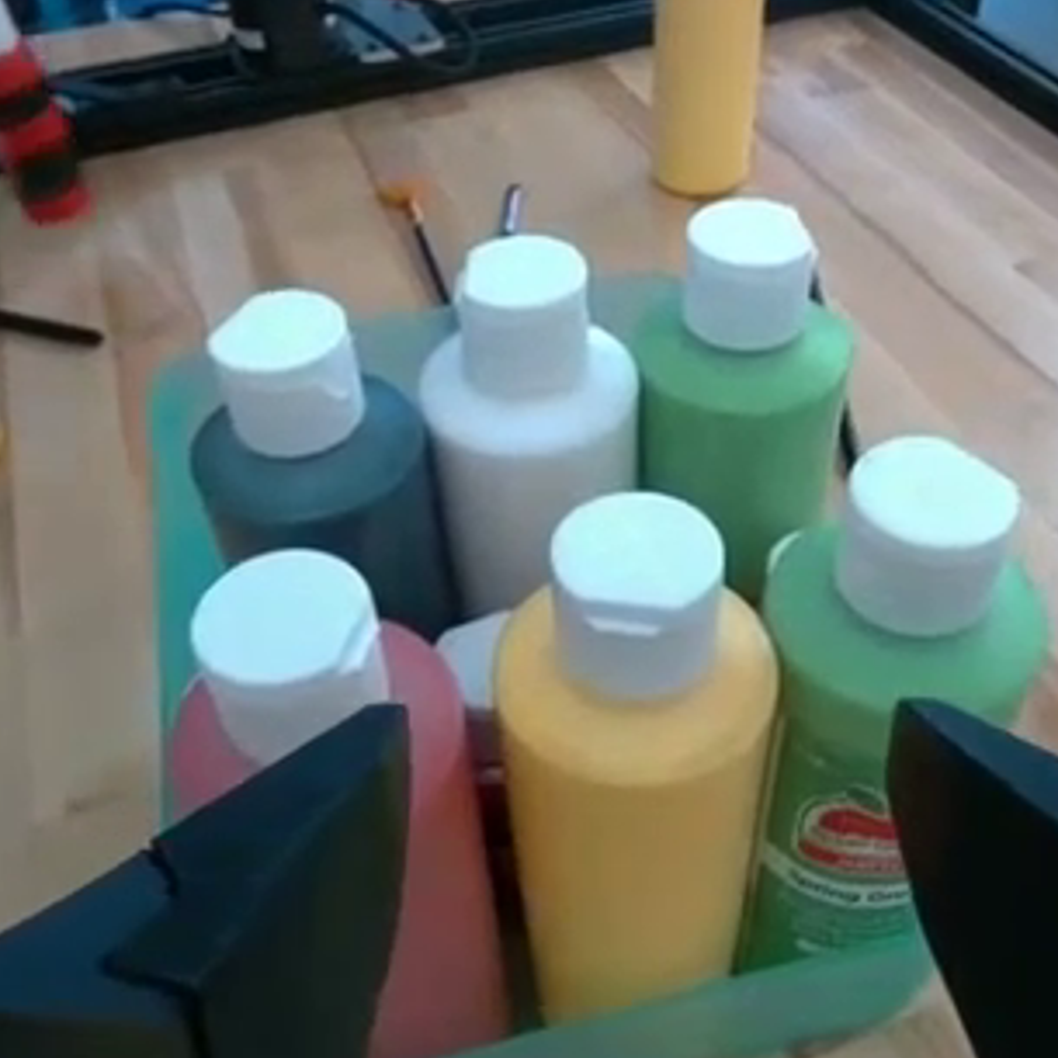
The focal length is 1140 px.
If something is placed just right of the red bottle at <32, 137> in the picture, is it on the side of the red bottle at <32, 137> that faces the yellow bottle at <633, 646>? yes
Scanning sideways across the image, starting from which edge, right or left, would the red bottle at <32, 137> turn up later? right
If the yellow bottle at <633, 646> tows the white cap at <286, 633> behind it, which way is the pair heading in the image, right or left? right
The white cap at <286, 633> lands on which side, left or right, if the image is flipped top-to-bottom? left
